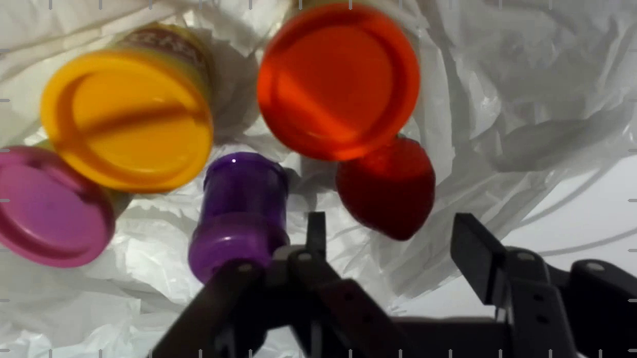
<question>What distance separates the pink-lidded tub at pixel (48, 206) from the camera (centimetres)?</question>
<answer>14 cm</answer>
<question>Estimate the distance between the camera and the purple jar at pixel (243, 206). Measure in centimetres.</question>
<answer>17 cm</answer>
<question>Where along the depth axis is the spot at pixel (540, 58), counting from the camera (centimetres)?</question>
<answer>15 cm</answer>
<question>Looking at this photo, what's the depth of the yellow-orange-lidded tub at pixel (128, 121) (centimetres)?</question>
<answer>12 cm</answer>
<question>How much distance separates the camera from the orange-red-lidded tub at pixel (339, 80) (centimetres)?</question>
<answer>11 cm</answer>
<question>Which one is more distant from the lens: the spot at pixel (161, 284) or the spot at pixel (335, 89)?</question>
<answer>the spot at pixel (161, 284)</answer>
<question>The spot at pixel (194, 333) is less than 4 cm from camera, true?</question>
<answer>no</answer>
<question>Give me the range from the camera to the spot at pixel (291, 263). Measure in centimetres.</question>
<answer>12 cm</answer>
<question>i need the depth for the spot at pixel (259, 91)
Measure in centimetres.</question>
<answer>12 cm</answer>
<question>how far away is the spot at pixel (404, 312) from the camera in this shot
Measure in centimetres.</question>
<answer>29 cm</answer>
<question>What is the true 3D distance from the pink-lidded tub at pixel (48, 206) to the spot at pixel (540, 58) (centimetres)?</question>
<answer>19 cm</answer>
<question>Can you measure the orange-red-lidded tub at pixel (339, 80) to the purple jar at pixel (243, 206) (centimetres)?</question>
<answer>8 cm</answer>
